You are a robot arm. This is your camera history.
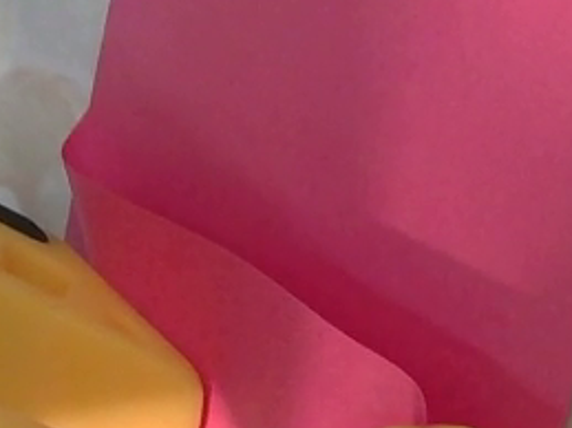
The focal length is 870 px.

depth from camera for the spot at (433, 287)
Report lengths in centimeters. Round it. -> 11
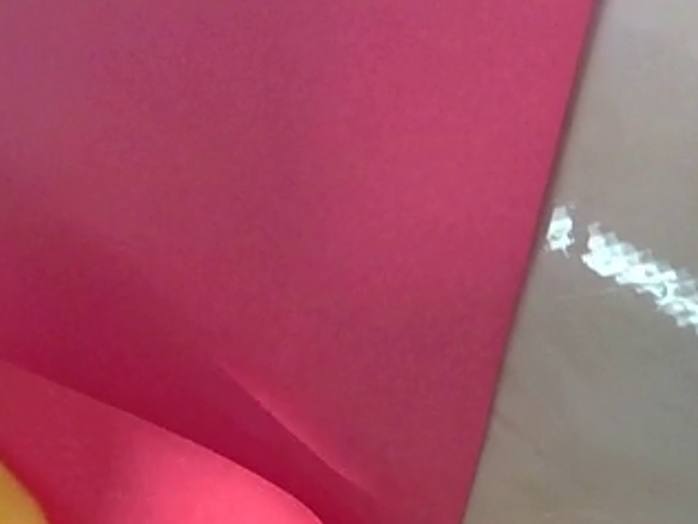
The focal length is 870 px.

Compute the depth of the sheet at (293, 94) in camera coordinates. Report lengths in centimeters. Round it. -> 10
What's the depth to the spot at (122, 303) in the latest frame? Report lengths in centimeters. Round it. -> 11
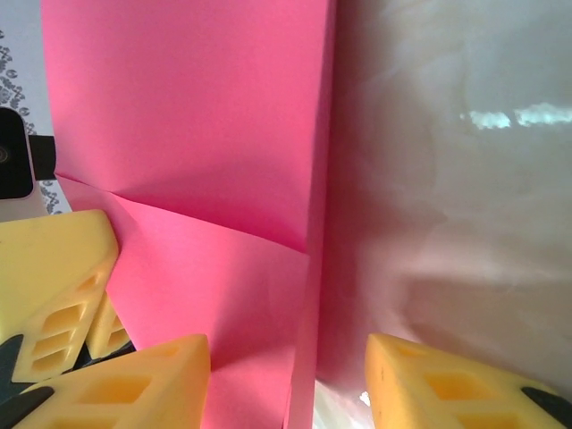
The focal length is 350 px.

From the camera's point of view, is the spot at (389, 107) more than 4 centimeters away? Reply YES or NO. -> YES.
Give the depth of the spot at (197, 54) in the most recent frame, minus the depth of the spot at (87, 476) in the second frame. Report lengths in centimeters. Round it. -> -3
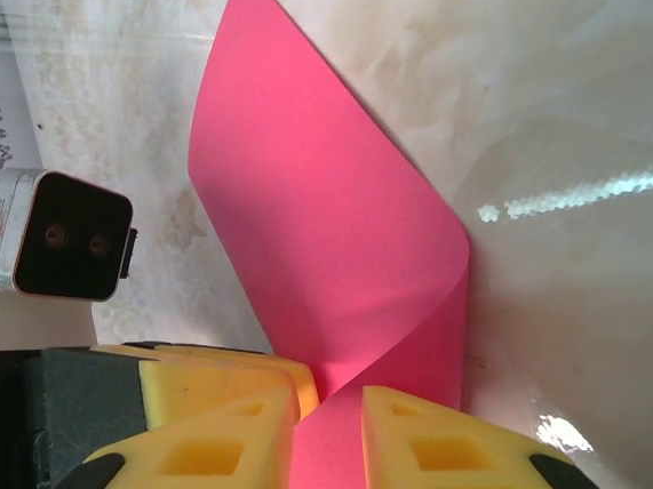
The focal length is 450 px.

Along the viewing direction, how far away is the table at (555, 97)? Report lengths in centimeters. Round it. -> 8
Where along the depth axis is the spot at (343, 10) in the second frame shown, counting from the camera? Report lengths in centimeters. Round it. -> 10
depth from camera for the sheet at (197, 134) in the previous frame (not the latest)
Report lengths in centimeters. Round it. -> 9
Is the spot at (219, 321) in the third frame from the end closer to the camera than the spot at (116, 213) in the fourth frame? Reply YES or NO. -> YES.
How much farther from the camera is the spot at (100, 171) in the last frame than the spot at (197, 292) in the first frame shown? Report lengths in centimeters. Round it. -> 22
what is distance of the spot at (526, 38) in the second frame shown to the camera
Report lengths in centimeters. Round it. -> 9
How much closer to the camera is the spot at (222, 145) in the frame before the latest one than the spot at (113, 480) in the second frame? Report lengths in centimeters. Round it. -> 2
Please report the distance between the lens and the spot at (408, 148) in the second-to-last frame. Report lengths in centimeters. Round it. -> 8
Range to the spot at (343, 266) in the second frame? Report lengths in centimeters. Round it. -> 10
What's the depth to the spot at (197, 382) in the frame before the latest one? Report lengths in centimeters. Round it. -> 8
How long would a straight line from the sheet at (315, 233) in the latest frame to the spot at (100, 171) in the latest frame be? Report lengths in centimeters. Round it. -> 28
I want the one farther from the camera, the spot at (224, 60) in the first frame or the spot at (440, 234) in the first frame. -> spot at (224, 60) in the first frame
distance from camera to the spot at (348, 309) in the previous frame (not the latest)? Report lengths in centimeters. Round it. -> 13
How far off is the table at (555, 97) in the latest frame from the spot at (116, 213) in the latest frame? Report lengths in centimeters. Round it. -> 14
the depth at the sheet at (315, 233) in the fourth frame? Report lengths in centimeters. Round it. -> 14
